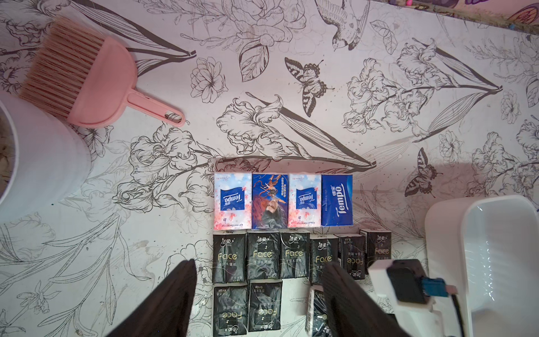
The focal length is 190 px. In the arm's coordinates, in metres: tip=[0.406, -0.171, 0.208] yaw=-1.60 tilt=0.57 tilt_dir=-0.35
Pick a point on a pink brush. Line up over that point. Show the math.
Pink brush: at (87, 79)
Going straight down, the gripper lands at: (238, 213)
Offset right in the picture: about -0.197 m
Offset up in the picture: about 0.169 m
Picture right, in the arm's axes = (cos(yaw), sin(yaw)) = (cos(-1.60), sin(-1.60)) = (-0.029, -1.000)
Picture up, in the arm's axes = (-sin(yaw), cos(yaw)) = (1.000, -0.029)
Move = offset right * picture right + offset up * picture up = -0.197 * (-0.029, -1.000) + 0.169 * (1.000, -0.029) = (0.175, 0.192) m
Target = tip + move = (0.406, -0.171) + (0.175, 0.192) = (0.581, 0.021) m
Length of the move = sqrt(0.175^2 + 0.192^2) = 0.260 m
Lined up before moving (within 0.02 m)? 0.260 >= 0.02, so no
